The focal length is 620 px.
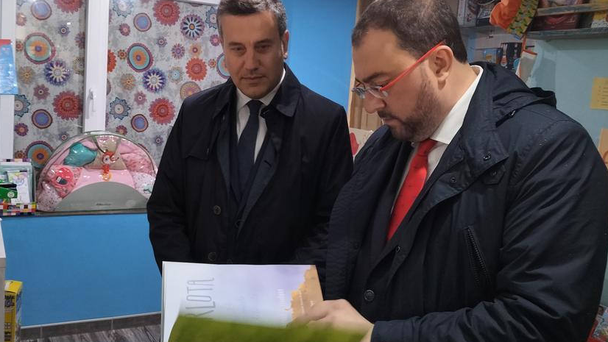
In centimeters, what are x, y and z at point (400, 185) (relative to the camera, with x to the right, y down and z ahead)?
(23, 3, 145)

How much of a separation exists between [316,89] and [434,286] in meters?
4.64

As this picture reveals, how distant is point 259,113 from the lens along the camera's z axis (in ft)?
6.66

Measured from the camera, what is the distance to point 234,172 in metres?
2.00

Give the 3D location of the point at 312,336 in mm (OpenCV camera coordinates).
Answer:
(15, 288, 1071)

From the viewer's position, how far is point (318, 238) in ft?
6.66

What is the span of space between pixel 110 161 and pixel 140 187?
28 cm

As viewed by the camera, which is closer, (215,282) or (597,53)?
(215,282)

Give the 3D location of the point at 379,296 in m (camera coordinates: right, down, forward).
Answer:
(0.16, 0.27, 1.34)

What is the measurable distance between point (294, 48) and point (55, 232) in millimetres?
2714

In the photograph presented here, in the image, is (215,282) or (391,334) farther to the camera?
(215,282)

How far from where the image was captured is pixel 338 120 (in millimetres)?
2075

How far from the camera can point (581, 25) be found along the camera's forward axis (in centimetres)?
306

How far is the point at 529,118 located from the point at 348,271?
526mm

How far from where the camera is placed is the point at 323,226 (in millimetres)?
2039

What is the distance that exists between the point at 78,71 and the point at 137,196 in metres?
1.47

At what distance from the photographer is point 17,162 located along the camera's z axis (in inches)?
158

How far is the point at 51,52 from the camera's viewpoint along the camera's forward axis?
16.1 feet

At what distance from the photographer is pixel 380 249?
1.37 meters

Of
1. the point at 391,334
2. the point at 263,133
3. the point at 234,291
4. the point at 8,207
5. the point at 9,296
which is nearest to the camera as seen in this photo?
the point at 391,334

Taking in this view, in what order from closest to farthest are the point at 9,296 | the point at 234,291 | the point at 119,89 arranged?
the point at 234,291
the point at 9,296
the point at 119,89

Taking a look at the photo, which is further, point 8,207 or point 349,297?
point 8,207

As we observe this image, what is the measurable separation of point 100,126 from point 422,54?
4.21m
